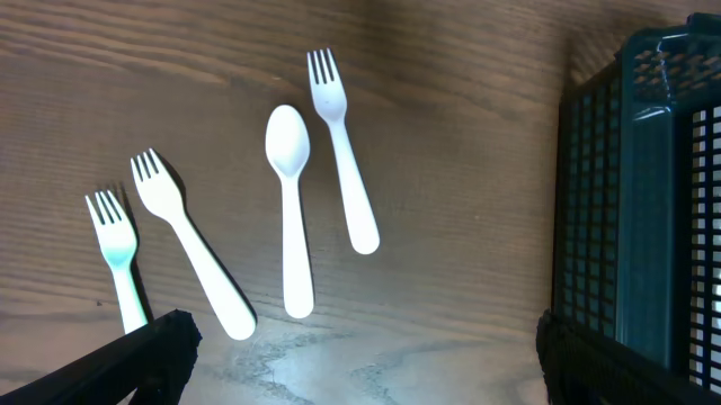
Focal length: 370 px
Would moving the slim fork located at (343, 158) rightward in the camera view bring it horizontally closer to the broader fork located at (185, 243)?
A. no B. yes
A.

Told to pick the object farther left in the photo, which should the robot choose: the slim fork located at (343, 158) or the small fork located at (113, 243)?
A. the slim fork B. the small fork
B.

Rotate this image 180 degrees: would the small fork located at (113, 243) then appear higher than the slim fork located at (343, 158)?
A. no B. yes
B.

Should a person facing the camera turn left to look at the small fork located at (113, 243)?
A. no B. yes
A.

